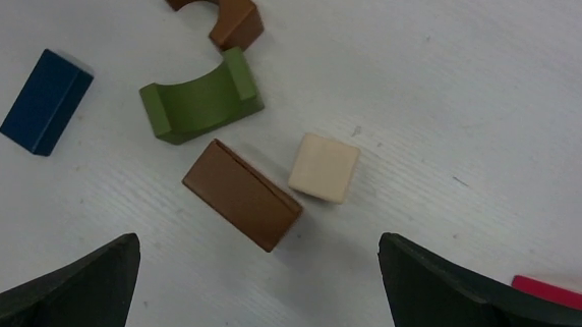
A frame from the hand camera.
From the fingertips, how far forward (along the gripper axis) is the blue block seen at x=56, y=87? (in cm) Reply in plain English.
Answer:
Counting only the direction the gripper points, the blue block seen at x=56, y=87 is ahead of the jaw tips by 11.5 cm.
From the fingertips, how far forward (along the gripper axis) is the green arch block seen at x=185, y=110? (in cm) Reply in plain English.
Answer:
Counting only the direction the gripper points, the green arch block seen at x=185, y=110 is ahead of the jaw tips by 9.3 cm.
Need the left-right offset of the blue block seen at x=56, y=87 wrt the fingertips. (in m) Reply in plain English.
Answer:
The left-right offset of the blue block seen at x=56, y=87 with respect to the end effector is 0.123 m to the left.
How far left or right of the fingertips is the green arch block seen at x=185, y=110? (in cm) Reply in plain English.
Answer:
The side offset from the fingertips to the green arch block seen at x=185, y=110 works out to 4.3 cm to the left.
